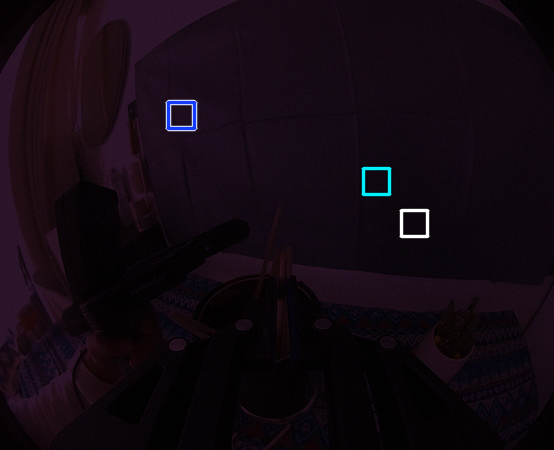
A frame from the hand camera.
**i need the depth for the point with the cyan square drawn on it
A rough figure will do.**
320 millimeters.

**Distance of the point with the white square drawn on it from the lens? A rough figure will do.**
320 millimeters.

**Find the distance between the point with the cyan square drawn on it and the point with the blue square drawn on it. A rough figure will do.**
444 millimeters.

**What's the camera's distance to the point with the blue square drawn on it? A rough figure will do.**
414 millimeters.

